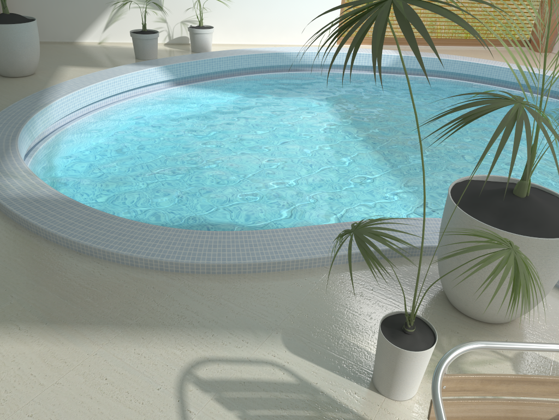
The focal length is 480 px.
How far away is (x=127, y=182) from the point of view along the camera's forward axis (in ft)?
14.2

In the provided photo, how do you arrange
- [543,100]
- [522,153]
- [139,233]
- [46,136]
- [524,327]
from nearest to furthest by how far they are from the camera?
[524,327] < [139,233] < [46,136] < [522,153] < [543,100]

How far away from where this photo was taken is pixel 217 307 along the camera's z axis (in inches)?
103

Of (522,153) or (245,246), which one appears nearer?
(245,246)

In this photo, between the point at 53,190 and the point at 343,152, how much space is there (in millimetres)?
2925

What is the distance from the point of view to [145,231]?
10.1 ft

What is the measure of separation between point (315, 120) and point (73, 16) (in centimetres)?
438

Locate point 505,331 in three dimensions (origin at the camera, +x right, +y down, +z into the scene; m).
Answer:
(1.21, 0.65, 2.59)

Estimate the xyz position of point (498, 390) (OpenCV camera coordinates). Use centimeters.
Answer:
(66, 55, 146)

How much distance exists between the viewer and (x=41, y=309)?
2.53 m

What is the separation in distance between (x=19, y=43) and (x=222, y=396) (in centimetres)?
536

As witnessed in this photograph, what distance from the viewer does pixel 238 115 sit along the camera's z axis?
603cm

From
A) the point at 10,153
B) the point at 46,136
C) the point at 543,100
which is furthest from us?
the point at 543,100

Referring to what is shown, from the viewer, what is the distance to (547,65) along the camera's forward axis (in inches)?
331

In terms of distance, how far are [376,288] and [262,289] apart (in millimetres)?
670

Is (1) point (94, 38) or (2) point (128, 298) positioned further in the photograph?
(1) point (94, 38)

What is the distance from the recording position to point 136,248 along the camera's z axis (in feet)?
9.55

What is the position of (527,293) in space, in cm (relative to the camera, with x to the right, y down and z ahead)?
(87, 29, 170)

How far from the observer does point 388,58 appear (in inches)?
318

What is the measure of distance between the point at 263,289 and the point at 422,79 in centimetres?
645

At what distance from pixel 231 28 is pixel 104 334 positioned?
6.83m

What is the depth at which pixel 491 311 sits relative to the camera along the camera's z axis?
2504mm

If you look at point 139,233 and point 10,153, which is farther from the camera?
point 10,153
